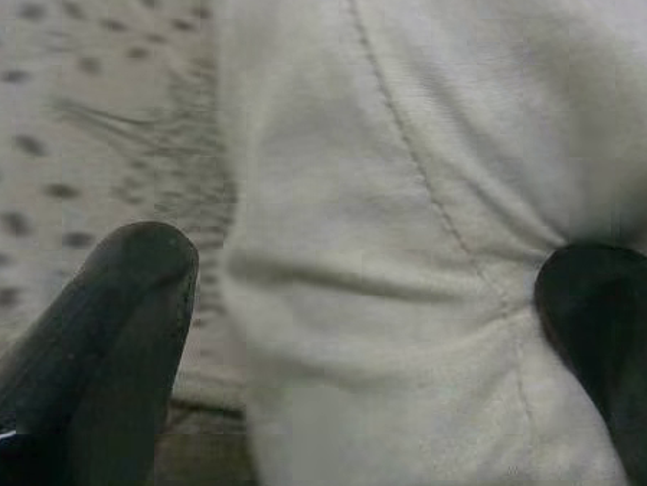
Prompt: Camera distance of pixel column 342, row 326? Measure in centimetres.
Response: 11.0 cm.

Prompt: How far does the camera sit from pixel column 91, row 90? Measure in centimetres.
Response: 20.0 cm.

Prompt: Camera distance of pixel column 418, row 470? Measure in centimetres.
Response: 9.4 cm.

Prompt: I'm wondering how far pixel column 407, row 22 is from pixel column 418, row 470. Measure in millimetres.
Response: 77 mm.

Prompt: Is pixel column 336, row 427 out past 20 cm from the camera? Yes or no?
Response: No.

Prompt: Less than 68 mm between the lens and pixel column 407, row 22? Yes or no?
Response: No.

